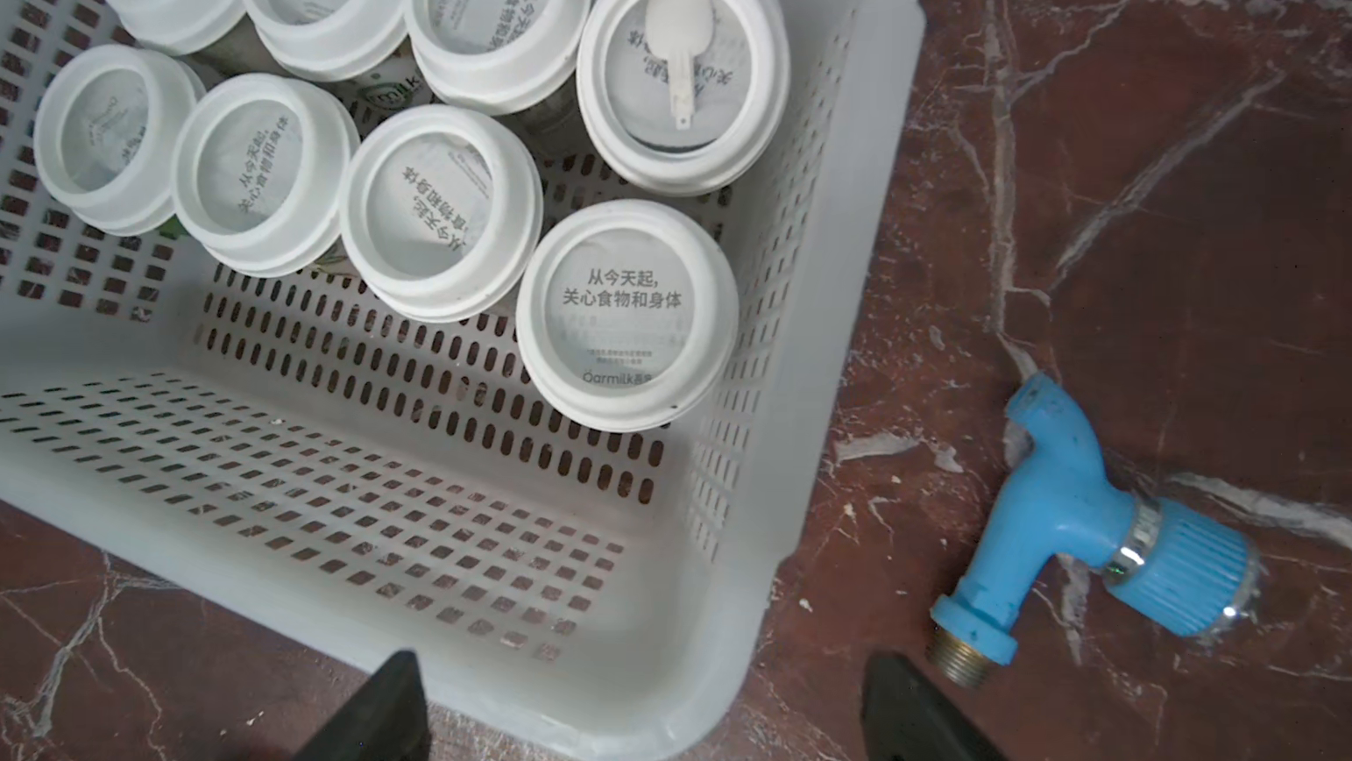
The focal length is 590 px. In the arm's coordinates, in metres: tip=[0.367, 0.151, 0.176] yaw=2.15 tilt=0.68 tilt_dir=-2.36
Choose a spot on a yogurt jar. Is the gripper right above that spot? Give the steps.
Yogurt jar: at (627, 317)
Where the gripper would land: (684, 596)
Offset right in the picture ≈ -0.019 m
Offset up in the picture ≈ 0.078 m
Picture right, in the arm's axes = (cos(yaw), sin(yaw)) = (cos(2.15), sin(2.15)) = (-0.547, 0.837)
Picture up, in the arm's axes = (-sin(yaw), cos(yaw)) = (-0.837, -0.547)
Move = offset right × picture right + offset up × picture up = -0.019 × (-0.547, 0.837) + 0.078 × (-0.837, -0.547) = (-0.055, -0.059) m
Target = tip + move = (0.367, 0.151) + (-0.055, -0.059) = (0.312, 0.092) m
Length of the move = √((-0.055)² + (-0.059)²) = 0.081 m
Lined up (within 0.02 m)? 0.081 ≥ 0.02, so no
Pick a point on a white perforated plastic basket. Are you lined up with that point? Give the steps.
White perforated plastic basket: at (329, 459)
Where the gripper would land: (684, 596)
Offset right in the picture ≈ -0.158 m
Offset up in the picture ≈ 0.035 m
Picture right, in the arm's axes = (cos(yaw), sin(yaw)) = (cos(2.15), sin(2.15)) = (-0.547, 0.837)
Picture up, in the arm's axes = (-sin(yaw), cos(yaw)) = (-0.837, -0.547)
Move = offset right × picture right + offset up × picture up = -0.158 × (-0.547, 0.837) + 0.035 × (-0.837, -0.547) = (0.057, -0.151) m
Target = tip + move = (0.367, 0.151) + (0.057, -0.151) = (0.424, 0.000) m
Length of the move = √(0.057² + (-0.151)²) = 0.161 m
Lined up (within 0.02 m)? 0.161 ≥ 0.02, so no
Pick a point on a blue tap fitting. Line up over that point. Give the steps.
Blue tap fitting: at (1176, 562)
Where the gripper would land: (684, 596)
Offset right in the picture ≈ 0.155 m
Offset up in the picture ≈ 0.006 m
Picture right, in the arm's axes = (cos(yaw), sin(yaw)) = (cos(2.15), sin(2.15)) = (-0.547, 0.837)
Picture up, in the arm's axes = (-sin(yaw), cos(yaw)) = (-0.837, -0.547)
Move = offset right × picture right + offset up × picture up = 0.155 × (-0.547, 0.837) + 0.006 × (-0.837, -0.547) = (-0.090, 0.126) m
Target = tip + move = (0.367, 0.151) + (-0.090, 0.126) = (0.277, 0.277) m
Length of the move = √((-0.090)² + 0.126²) = 0.155 m
Lined up before moving (within 0.02 m)? 0.155 ≥ 0.02, so no
